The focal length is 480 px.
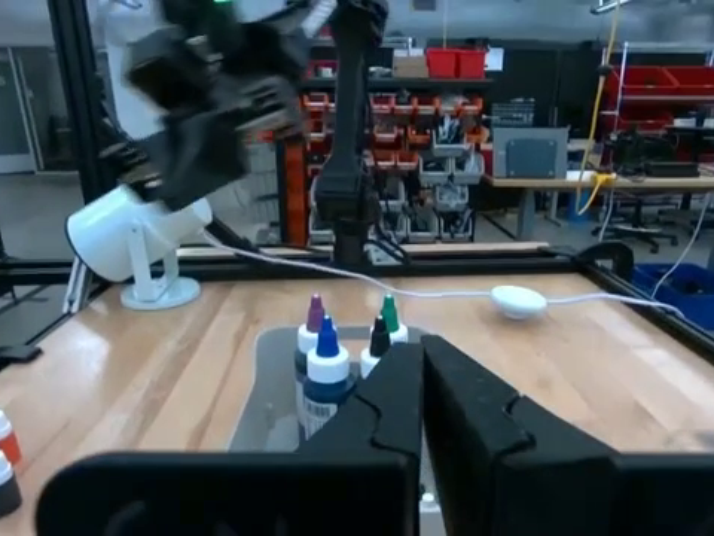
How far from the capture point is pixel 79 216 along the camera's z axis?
61.8cm

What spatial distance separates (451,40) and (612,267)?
419.1 centimetres

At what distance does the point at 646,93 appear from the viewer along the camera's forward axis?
133.67 inches

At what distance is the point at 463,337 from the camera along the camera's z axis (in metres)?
0.547

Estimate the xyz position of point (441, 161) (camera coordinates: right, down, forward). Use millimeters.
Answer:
(386, -485, 2197)

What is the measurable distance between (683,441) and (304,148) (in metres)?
2.236

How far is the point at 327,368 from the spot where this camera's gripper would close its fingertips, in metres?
0.203

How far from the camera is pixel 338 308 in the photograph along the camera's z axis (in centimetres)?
62.4

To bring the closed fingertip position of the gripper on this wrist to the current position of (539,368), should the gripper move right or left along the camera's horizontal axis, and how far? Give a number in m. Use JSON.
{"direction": "right", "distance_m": 0.170}

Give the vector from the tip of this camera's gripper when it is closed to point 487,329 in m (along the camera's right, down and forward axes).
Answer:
(0.139, 0.053, 0.453)

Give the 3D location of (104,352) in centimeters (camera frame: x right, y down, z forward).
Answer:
(-27.1, 9.1, 52.6)

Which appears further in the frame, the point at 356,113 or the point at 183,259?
the point at 183,259

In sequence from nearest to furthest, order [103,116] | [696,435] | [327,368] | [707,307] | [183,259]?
[327,368]
[696,435]
[103,116]
[183,259]
[707,307]

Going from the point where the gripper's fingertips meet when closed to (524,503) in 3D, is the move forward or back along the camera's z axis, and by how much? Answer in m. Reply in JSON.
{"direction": "back", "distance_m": 0.060}

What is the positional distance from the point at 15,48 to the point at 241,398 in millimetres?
5046

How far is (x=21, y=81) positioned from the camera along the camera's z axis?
4264mm

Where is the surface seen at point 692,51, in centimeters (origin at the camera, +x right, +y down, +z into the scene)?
(306.5, -197.7, 428.4)

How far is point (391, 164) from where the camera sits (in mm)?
2213

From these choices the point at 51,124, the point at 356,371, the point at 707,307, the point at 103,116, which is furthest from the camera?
the point at 51,124

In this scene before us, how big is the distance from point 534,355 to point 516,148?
187.2 centimetres

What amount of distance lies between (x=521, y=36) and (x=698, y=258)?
255.2 cm

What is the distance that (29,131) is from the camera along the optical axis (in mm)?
4390

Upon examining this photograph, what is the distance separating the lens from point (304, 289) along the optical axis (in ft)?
2.291

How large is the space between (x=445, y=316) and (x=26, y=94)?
503.4 cm

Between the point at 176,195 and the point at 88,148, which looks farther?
the point at 88,148

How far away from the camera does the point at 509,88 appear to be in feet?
11.799
